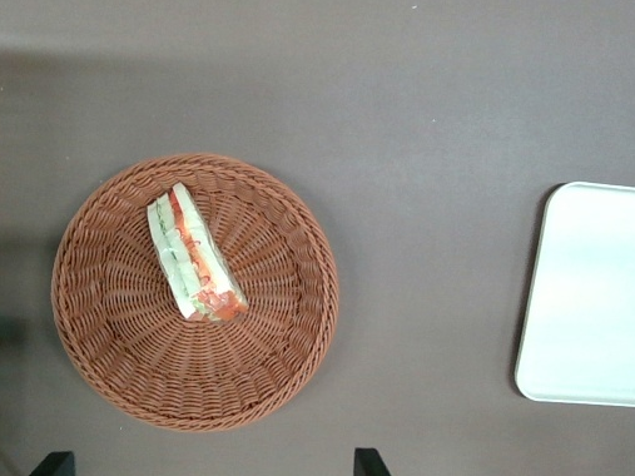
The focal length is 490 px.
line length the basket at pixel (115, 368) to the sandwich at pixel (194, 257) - 7 inches
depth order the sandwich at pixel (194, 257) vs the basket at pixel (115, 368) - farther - The basket
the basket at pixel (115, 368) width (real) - 11 inches
